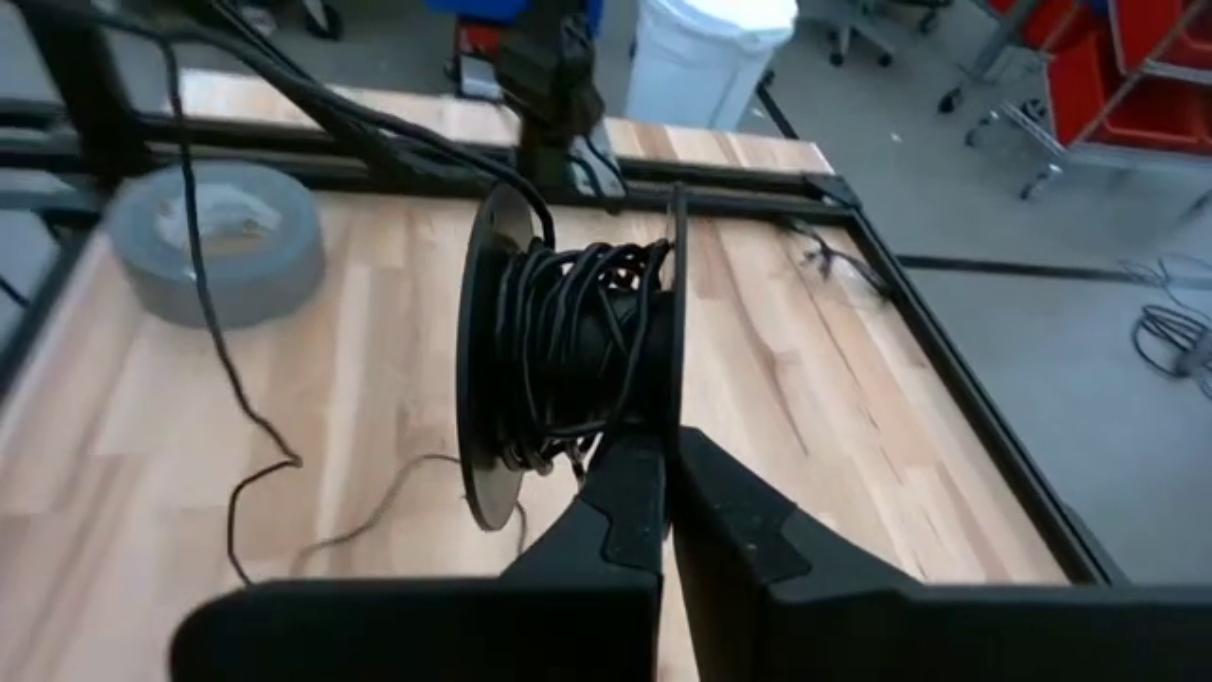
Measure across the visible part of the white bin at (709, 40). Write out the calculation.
True size ≈ 37.1 cm
Opposite edges: (635, 52), (765, 65)
Size in pixels = √((765 − 635)² + (65 − 52)²) = 131 px
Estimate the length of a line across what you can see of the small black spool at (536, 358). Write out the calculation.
True size ≈ 4.2 cm
Opposite edges: (457, 358), (682, 358)
Size in pixels = 682 − 457 = 225 px
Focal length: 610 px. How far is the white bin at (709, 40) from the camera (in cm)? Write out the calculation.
Depth = focal length × true size / size in pixels = 610 × 37.1 / 131 = 172.8 cm
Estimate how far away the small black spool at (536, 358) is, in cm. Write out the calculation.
Depth = focal length × true size / size in pixels = 610 × 4.2 / 225 = 11.4 cm
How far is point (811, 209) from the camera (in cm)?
69.0
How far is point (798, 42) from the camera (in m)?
3.282
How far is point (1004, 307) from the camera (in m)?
2.094
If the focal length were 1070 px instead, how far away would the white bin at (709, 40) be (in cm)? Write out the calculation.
Depth = focal length × true size / size in pixels = 1070 × 37.1 / 131 = 303.0 cm
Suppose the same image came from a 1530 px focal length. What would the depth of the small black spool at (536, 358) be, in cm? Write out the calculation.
Depth = focal length × true size / size in pixels = 1530 × 4.2 / 225 = 28.6 cm
